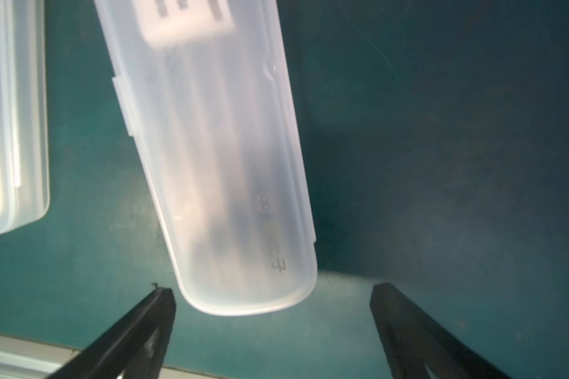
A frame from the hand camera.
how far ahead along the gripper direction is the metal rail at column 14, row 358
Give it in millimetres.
22
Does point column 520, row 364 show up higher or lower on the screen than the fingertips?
lower
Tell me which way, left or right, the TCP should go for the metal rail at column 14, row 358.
left
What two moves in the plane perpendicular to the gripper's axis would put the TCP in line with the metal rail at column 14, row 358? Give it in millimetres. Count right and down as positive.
-187, 85
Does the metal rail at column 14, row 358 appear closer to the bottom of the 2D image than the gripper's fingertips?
yes
